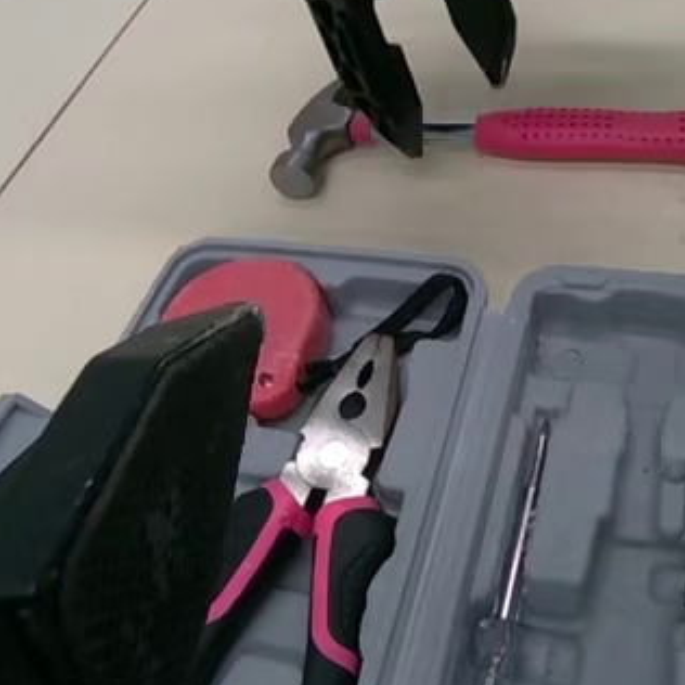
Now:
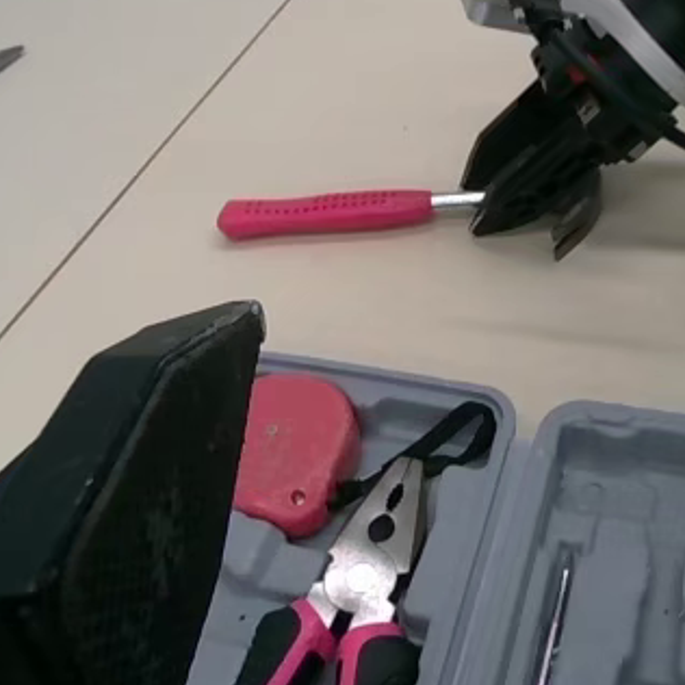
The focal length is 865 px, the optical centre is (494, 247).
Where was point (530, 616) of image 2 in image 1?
[505, 482]
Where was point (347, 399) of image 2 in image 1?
[314, 280]
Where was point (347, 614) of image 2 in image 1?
[321, 490]
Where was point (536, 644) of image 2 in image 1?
[513, 509]
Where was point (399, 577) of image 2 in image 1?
[373, 452]
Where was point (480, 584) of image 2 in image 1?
[454, 453]
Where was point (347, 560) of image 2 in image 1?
[319, 438]
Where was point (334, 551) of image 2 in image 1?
[306, 431]
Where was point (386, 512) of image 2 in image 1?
[357, 389]
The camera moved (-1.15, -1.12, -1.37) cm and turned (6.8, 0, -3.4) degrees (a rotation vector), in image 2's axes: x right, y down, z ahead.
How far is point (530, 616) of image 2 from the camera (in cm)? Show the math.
Match in image 1: (505, 482)
Lens distortion: small
Without the rotation = (505, 482) rotated by (-6.8, 0, 3.4) degrees = (488, 597)
Shift in x = 488 − 530 = -42 px
Pixels from centre = 488 − 494 = -6 px
Depth = (focal length × move right − pixels from centre × move ahead) ÷ shift = (865 × (-1.15) − (-6) × (-1.37)) ÷ (-42) = (-994.75 − 8.22) ÷ (-42) = -1002.97 ÷ (-42) = 23.9 cm
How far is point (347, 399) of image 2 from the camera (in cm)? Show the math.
Match in image 1: (314, 280)
Lens distortion: small
Without the rotation = (314, 280) rotated by (-6.8, 0, 3.4) degrees = (307, 373)
Shift in x = 307 − 347 = -40 px
Pixels from centre = 307 − 494 = -187 px
Depth = (focal length × move right − pixels from centre × move ahead) ÷ shift = (865 × (-1.15) − (-187) × (-1.37)) ÷ (-40) = (-994.75 − 256.19) ÷ (-40) = -1250.94 ÷ (-40) = 31.3 cm
